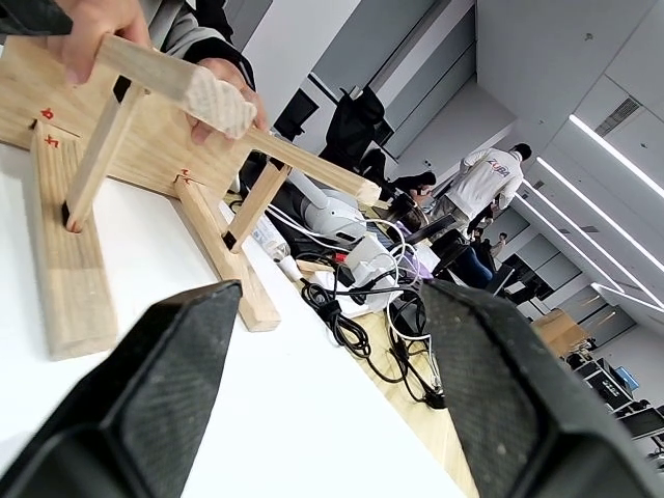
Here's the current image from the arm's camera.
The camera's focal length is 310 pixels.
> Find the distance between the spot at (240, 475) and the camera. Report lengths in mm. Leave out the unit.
225
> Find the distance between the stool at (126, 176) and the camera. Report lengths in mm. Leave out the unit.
356
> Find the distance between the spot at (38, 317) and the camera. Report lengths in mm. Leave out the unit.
207
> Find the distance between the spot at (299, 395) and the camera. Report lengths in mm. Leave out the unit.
320
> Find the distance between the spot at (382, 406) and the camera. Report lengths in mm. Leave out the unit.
407
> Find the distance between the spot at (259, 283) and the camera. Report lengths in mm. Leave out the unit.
368
